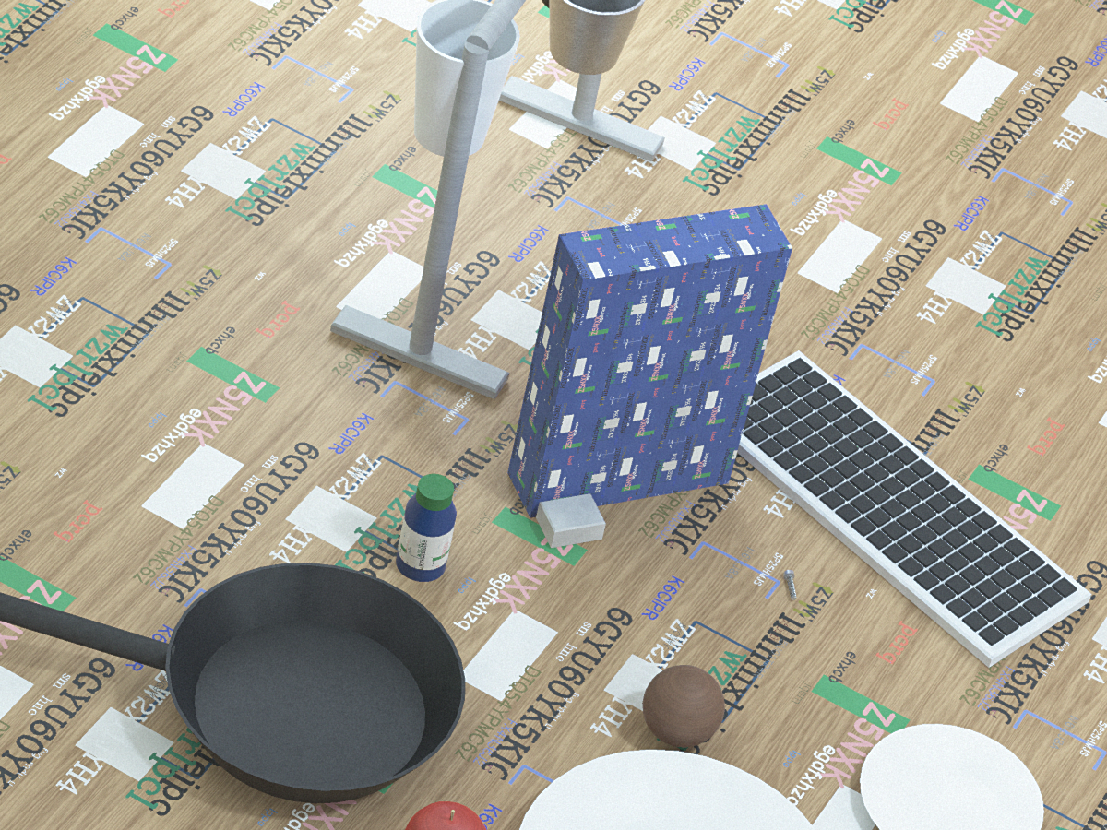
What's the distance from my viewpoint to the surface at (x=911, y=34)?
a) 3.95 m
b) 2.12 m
a) 3.95 m
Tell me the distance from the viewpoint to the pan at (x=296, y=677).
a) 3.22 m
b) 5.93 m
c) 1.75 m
a) 3.22 m
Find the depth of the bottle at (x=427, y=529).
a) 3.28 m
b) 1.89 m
a) 3.28 m
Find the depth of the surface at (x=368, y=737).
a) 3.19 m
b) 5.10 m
a) 3.19 m
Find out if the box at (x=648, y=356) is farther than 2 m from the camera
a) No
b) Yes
b) Yes
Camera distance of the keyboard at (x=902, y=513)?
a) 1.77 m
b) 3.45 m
b) 3.45 m
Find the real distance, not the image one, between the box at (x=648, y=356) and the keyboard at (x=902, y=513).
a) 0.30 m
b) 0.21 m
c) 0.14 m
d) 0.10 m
a) 0.30 m
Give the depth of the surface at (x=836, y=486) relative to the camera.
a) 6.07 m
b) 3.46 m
b) 3.46 m
